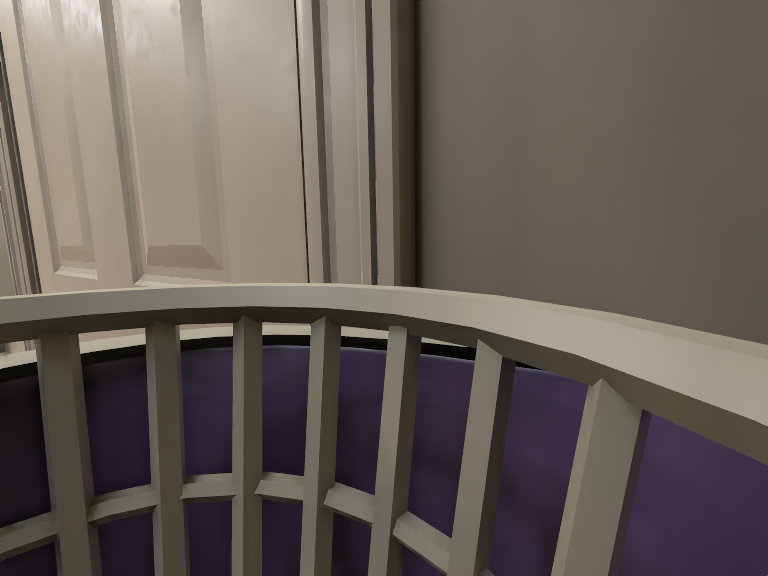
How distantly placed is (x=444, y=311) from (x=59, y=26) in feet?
2.510

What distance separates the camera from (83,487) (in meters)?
0.101

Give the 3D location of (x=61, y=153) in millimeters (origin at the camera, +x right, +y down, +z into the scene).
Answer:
(-527, -220, 568)

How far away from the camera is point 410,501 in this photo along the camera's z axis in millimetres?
137

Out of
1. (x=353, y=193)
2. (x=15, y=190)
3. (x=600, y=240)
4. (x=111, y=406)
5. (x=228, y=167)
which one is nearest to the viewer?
(x=111, y=406)

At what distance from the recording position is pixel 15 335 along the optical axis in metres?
0.096

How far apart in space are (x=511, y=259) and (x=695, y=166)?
81 millimetres

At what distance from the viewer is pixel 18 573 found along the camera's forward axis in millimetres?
113

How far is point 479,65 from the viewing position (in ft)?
0.596

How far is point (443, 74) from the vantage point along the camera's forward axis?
0.633 feet

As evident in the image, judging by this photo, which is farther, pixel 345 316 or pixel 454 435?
pixel 454 435

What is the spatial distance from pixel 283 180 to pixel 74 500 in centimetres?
23.4

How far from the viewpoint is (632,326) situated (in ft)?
0.179

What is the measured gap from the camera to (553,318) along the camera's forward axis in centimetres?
6.6

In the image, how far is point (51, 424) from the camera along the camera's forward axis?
98mm

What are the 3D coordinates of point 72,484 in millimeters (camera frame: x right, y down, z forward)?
(-90, 56, 100)

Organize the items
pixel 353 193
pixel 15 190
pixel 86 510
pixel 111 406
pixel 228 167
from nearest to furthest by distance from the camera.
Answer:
pixel 86 510 < pixel 111 406 < pixel 353 193 < pixel 228 167 < pixel 15 190

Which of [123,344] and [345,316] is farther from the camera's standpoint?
[123,344]

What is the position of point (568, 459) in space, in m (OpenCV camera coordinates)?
(0.059, 0.055, 0.111)

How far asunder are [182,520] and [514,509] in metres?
0.109

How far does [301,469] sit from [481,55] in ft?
0.715

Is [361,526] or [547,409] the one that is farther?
[361,526]

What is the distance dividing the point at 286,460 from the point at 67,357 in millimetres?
87
